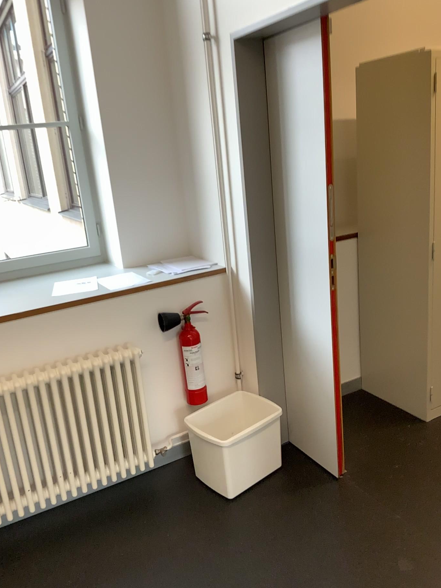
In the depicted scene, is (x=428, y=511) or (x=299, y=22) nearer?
(x=299, y=22)

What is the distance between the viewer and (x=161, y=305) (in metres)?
2.54

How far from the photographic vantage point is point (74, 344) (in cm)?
236

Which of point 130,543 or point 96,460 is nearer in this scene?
point 130,543

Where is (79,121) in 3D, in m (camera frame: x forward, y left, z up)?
(2.85, 0.78, 0.96)

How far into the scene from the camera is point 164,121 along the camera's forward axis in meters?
2.81

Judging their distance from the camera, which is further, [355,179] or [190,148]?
[355,179]

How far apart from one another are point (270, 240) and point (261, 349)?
54 centimetres

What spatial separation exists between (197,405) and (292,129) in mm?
1407

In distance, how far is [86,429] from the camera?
233 cm

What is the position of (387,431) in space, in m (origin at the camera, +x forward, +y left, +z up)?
(2.80, -0.89, -0.74)

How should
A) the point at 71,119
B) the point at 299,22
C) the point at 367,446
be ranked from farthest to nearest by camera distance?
the point at 71,119 > the point at 367,446 > the point at 299,22

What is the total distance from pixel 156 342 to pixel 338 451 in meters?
1.00

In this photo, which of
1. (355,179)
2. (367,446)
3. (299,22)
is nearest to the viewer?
(299,22)

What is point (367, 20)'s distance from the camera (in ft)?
10.1

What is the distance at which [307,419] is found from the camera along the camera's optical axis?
2590mm

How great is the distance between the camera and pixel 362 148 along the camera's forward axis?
9.28ft

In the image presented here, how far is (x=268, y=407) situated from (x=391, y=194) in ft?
4.20

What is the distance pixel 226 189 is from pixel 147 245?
661 mm

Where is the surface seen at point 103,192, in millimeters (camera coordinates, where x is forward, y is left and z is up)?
(2808, 636, 555)

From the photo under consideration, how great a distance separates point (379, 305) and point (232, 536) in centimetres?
152

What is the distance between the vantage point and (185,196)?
9.43ft

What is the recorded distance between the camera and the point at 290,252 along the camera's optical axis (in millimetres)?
2395
